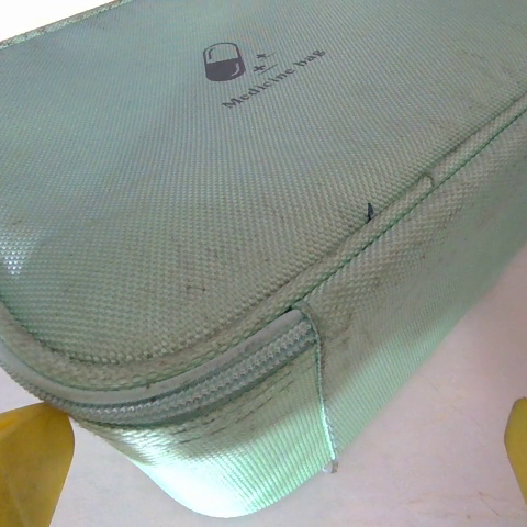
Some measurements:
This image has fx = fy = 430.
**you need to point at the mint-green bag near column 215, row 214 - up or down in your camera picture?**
up

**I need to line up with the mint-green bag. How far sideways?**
left by 19 millimetres

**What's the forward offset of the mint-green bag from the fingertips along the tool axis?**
around 37 millimetres

